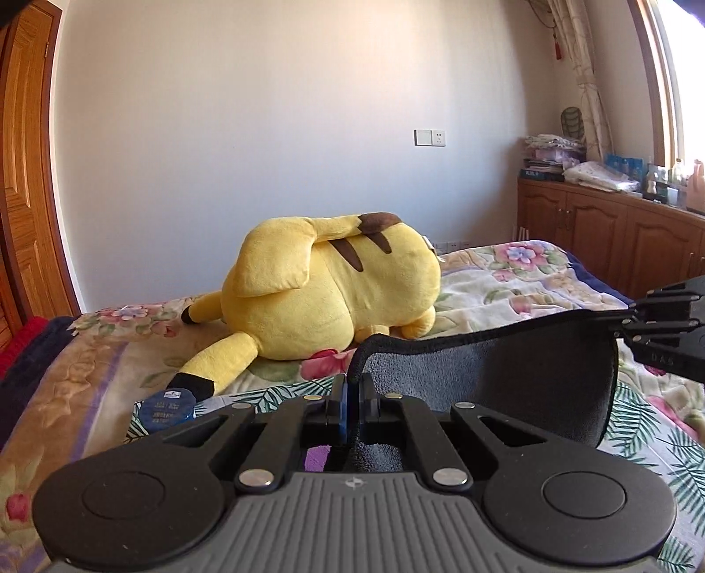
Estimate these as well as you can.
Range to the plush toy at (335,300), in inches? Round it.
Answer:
20
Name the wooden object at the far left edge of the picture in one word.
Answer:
Door
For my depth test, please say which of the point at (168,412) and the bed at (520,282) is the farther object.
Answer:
bed
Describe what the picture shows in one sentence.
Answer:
A black gripper is in front of a bed with floral and leaf-print bedding, where a large yellow plush toy lies and a dark grey cloth is held up, with wooden cabinets by a window on the right.
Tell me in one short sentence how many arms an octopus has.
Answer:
An octopus has eight arms.
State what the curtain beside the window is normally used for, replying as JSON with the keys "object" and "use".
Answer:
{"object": "curtain", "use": "covering a window to block light and give privacy"}
